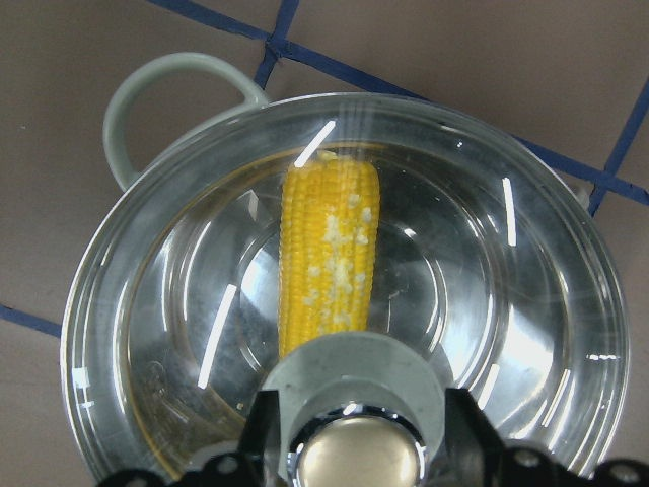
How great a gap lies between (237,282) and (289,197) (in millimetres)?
83

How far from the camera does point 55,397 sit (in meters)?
0.34

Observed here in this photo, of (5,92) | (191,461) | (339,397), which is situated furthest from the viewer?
(5,92)

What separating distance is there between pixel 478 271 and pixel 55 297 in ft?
0.93

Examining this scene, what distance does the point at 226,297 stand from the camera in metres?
0.29

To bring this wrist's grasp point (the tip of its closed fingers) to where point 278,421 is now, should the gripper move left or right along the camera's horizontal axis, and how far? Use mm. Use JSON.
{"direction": "left", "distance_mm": 27}

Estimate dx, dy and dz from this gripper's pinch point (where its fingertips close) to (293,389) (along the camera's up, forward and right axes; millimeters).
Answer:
(9, 1, -23)

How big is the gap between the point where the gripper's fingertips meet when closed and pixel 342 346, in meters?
0.02

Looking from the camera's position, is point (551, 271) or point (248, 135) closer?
point (248, 135)

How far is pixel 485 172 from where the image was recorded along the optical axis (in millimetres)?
203

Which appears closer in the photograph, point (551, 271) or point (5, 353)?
point (551, 271)

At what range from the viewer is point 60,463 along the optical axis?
0.35 meters

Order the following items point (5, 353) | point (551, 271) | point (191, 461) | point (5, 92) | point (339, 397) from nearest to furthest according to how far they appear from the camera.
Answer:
1. point (339, 397)
2. point (551, 271)
3. point (191, 461)
4. point (5, 92)
5. point (5, 353)

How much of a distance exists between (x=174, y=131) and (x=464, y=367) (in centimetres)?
23.8

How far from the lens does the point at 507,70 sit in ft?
0.99

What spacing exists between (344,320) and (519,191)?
10.2 centimetres

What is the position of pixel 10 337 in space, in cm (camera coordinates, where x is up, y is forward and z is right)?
(-6.5, 33.1, -22.3)

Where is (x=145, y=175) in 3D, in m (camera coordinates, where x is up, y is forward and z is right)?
(0.027, 0.182, -0.070)

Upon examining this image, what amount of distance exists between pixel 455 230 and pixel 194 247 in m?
0.15

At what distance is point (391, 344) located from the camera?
167mm

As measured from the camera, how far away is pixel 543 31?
0.30 m

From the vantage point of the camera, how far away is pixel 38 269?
0.32 m

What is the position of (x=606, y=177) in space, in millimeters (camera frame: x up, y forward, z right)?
(46, 319, 191)

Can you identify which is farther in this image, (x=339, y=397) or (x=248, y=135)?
(x=248, y=135)

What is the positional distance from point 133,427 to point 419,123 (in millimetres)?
186

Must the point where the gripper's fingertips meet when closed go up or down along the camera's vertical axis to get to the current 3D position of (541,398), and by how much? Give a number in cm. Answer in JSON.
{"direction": "down", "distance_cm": 2.0}

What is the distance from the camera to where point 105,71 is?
295 mm
